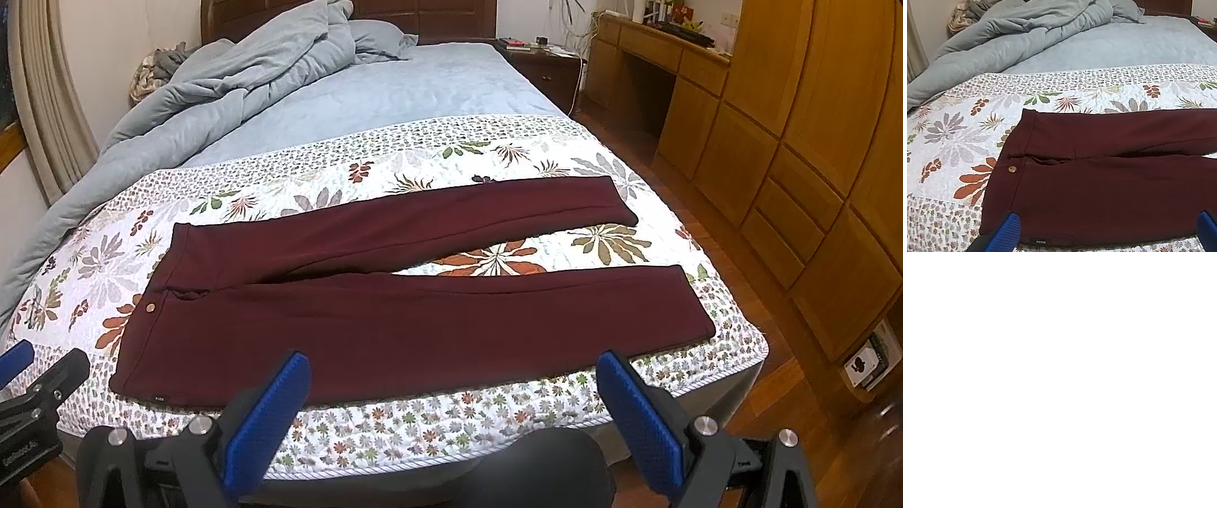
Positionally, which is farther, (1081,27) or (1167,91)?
(1081,27)

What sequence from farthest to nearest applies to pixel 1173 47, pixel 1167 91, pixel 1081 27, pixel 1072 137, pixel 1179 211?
1. pixel 1081 27
2. pixel 1173 47
3. pixel 1167 91
4. pixel 1072 137
5. pixel 1179 211

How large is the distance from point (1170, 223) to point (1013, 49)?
1041mm

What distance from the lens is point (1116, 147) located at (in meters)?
0.482

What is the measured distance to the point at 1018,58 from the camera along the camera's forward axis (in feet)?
3.570

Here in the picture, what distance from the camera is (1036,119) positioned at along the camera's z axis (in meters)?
0.627

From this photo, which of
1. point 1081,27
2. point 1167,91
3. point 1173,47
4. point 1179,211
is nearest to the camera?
point 1179,211

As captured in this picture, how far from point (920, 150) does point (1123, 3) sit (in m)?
1.684

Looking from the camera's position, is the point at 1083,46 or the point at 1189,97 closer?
the point at 1189,97

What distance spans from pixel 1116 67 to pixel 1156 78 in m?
0.189

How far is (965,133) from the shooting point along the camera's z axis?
64.1 cm

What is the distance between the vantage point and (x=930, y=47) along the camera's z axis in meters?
1.559

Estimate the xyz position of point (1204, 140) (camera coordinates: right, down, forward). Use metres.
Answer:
(0.346, 0.031, 0.454)

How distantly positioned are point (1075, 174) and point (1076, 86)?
42.9 cm

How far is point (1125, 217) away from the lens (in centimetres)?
35.8

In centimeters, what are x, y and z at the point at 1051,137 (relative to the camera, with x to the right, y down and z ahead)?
(-2.7, 2.8, 55.6)

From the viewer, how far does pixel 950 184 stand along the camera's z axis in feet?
1.540

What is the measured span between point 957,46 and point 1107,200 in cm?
125.5

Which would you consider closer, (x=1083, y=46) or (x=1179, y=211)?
(x=1179, y=211)

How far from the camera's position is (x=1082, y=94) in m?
0.752

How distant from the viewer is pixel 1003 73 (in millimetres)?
1020

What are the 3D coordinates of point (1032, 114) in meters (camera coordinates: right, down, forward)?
(-0.086, -0.034, 0.645)

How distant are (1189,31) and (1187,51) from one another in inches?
21.00
